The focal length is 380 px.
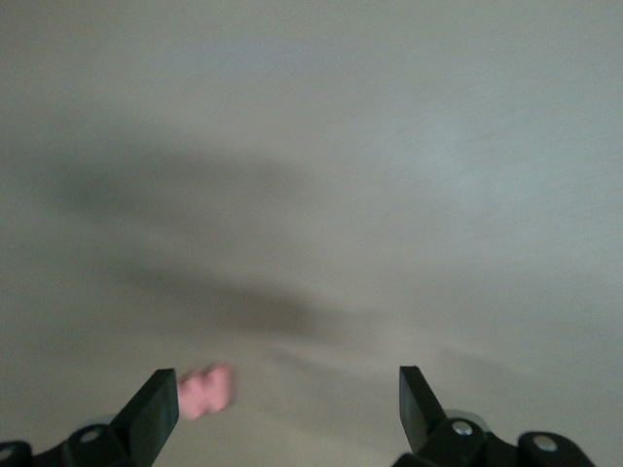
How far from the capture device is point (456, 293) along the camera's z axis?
20.8 cm

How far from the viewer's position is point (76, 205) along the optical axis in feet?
0.66

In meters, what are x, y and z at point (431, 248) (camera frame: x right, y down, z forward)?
(0.064, 0.007, 0.203)

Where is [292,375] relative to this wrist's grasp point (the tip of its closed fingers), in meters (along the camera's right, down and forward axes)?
(-0.001, 0.021, 0.053)

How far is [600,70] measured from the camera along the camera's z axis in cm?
18.7

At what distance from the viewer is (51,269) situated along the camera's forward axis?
0.21 meters

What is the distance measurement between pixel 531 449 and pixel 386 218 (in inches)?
4.94

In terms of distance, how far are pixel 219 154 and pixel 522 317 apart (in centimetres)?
18.9

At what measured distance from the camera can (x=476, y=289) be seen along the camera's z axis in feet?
0.68

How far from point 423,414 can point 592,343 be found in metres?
0.16

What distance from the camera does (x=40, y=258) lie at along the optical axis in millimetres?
205

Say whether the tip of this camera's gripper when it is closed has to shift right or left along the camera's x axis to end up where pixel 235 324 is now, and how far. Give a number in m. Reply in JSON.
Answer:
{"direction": "left", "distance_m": 0.033}

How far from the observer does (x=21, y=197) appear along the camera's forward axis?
199mm

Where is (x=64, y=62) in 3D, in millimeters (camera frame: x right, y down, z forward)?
(-125, -86, 187)

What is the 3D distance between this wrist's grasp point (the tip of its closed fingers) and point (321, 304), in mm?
53

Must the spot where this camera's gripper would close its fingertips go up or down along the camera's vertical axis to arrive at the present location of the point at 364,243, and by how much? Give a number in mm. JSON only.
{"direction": "up", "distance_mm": 55}

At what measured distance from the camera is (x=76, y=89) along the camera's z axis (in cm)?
18.9

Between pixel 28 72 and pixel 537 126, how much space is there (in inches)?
10.24

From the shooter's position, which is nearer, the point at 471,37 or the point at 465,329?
the point at 471,37

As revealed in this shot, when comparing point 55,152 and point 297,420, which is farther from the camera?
point 297,420

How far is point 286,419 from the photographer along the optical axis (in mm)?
222

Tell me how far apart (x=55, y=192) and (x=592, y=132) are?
28.3cm

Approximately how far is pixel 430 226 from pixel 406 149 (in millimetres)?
43

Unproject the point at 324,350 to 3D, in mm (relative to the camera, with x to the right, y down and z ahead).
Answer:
(6, 66, 214)
